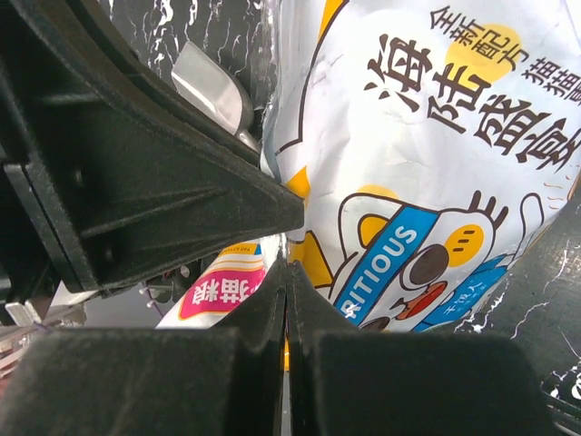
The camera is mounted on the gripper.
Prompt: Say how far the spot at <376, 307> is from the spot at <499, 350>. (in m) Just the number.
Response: 0.151

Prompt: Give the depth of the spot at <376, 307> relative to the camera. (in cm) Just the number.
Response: 17.8

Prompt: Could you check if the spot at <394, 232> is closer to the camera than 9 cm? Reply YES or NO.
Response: NO.

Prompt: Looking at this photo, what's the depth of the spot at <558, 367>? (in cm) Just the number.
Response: 32.9

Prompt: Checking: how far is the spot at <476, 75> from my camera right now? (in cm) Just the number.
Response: 13.3

